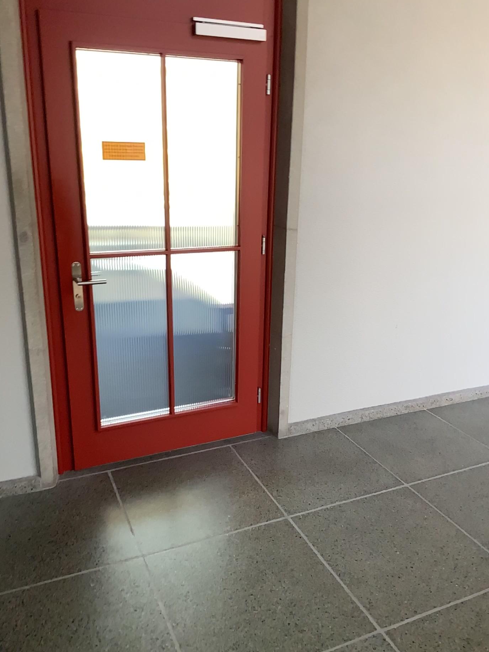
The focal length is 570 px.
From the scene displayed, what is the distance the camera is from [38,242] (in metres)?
2.52

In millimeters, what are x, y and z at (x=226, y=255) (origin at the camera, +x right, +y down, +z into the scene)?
(-94, -361, 2916)

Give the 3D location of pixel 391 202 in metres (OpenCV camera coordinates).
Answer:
(0.82, -0.69, 3.18)

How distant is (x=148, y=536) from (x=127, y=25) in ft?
7.15

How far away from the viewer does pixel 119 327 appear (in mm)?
2798

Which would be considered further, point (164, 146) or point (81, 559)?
point (164, 146)

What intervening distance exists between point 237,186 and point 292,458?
147 cm

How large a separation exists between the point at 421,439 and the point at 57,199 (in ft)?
7.67

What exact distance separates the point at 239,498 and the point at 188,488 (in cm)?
26

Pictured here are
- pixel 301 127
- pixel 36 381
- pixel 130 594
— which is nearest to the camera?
pixel 130 594

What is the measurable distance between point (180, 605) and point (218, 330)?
137 centimetres

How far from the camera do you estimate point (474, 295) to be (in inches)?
143

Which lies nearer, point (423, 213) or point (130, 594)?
point (130, 594)

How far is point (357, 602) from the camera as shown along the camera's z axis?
211 cm

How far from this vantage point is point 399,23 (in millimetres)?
2884

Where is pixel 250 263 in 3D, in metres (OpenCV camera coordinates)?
(0.03, -0.33, 2.99)

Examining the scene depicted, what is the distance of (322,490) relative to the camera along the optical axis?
2.80 m

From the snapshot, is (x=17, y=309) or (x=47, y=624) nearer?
(x=47, y=624)

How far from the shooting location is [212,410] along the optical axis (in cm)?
317

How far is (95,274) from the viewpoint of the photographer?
268 cm

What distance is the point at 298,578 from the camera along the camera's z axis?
2.22m

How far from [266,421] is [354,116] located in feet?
5.68

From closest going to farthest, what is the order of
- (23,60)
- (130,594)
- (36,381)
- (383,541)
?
(130,594) → (23,60) → (383,541) → (36,381)
